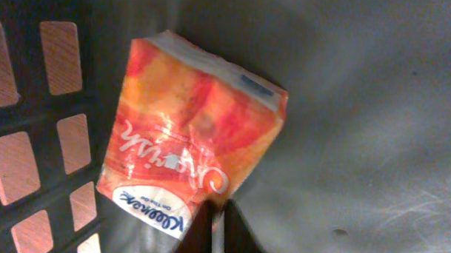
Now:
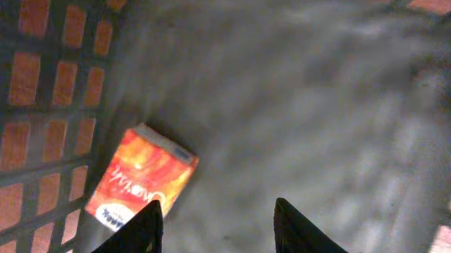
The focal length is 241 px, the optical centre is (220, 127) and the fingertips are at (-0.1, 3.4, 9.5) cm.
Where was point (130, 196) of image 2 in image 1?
[164, 172]
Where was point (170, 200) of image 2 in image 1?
[238, 181]
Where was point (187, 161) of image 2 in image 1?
[273, 104]
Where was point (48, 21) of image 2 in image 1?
out of view
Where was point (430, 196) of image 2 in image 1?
out of view
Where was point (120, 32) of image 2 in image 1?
out of view
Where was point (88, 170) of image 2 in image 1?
[88, 121]
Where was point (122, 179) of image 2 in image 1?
[143, 145]
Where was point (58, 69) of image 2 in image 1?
out of view
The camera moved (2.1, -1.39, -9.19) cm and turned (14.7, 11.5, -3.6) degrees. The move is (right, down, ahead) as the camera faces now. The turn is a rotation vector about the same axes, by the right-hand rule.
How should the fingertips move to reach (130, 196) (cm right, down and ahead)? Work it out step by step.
Same point in image 1: (164, 172)
Lens distortion: small
With the camera's turn undone = (164, 172) rotated by (-14.7, -11.5, 3.6) degrees = (96, 241)
Shift in y = 241 - 196 = 45 px
Pixels from centre = 241 - 127 = 114 px
Depth = (focal length * move down - pixels from centre * move ahead) / shift = (241 * (-1.39) - 114 * (-9.19)) / 45 = (-334.99 - (-1047.66)) / 45 = 712.67 / 45 = 15.8 cm
Right of the camera = (x - centre x) * depth / focal length = (130 - 220) * 15.8 / 241 = -5.9 cm
Down from the camera = (y - centre y) * depth / focal length = (196 - 127) * 15.8 / 241 = 4.5 cm
Offset = (right, down, depth) - fingertips = (-5.9, 4.5, 15.8) - (-0.1, 3.4, 9.5) = (-5.8, 1.1, 6.3) cm
Would the fingertips close on that exact spot? no
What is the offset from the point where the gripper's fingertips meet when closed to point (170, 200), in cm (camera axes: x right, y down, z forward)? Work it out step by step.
Same point in image 1: (238, 181)
Lens distortion: small
With the camera's turn undone = (238, 181) rotated by (-14.7, -11.5, 3.6) degrees = (183, 252)
Shift in y = 252 - 200 = 52 px
Pixels from centre = 252 - 127 = 125 px
Depth = (focal length * move down - pixels from centre * move ahead) / shift = (241 * (-1.39) - 125 * (-9.19)) / 52 = (-334.99 - (-1148.75)) / 52 = 813.76 / 52 = 15.6 cm
Right of the camera = (x - centre x) * depth / focal length = (170 - 220) * 15.6 / 241 = -3.2 cm
Down from the camera = (y - centre y) * depth / focal length = (200 - 127) * 15.6 / 241 = 4.7 cm
Offset = (right, down, depth) - fingertips = (-3.2, 4.7, 15.6) - (-0.1, 3.4, 9.5) = (-3.1, 1.3, 6.1) cm
Would the fingertips close on that exact spot? no
